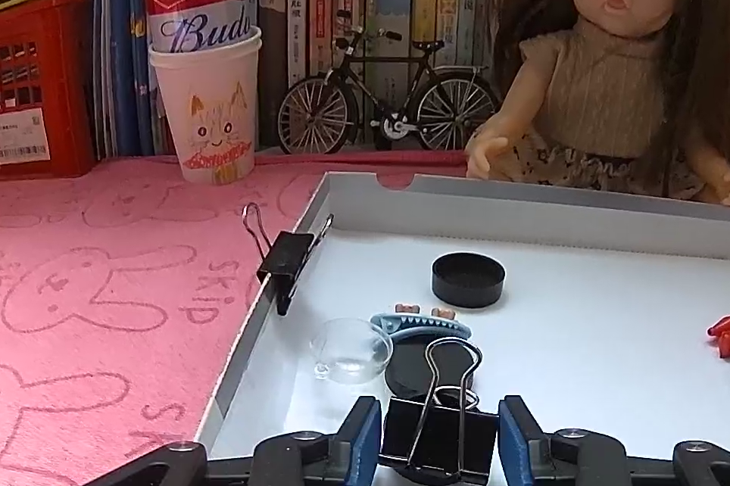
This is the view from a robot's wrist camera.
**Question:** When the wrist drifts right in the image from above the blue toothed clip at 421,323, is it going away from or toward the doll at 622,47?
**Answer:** Toward.

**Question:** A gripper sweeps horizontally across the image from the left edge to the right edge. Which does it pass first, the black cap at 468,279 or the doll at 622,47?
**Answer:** The black cap.

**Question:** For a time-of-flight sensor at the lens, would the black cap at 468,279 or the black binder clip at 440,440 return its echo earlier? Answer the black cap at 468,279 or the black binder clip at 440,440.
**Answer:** The black binder clip.

